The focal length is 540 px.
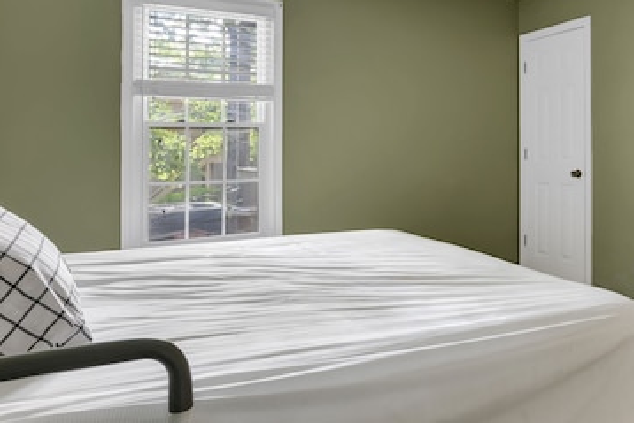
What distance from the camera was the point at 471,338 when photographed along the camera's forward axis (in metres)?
1.34

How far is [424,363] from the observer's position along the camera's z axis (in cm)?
124

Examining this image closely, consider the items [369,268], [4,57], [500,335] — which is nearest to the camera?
[500,335]

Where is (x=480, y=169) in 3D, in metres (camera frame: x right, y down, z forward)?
(1.42, -0.37, 4.52)

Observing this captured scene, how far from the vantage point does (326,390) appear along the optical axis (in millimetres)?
1161

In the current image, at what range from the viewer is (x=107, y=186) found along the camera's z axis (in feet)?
11.5

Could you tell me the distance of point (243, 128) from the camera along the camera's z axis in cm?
380

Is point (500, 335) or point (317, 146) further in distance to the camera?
point (317, 146)

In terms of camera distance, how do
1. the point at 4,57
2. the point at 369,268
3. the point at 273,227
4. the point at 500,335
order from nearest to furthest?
the point at 500,335 → the point at 369,268 → the point at 4,57 → the point at 273,227

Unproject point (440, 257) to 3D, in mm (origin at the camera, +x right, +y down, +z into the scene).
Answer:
(524, 189, 2263)

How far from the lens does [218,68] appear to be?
3.67 meters

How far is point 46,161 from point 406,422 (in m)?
2.90

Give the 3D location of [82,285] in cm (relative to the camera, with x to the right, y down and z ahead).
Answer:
(-76, 23, 197)

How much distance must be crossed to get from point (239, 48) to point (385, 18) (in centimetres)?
116

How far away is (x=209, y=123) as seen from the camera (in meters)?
3.71

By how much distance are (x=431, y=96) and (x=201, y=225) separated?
2.03 m

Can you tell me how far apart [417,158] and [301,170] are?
3.24 ft

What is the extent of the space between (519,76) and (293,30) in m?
2.12

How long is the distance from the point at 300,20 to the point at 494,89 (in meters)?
1.84

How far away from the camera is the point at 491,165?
4.55m

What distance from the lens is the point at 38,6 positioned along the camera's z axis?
327 centimetres

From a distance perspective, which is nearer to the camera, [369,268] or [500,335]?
[500,335]

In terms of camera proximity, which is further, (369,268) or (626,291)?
(626,291)
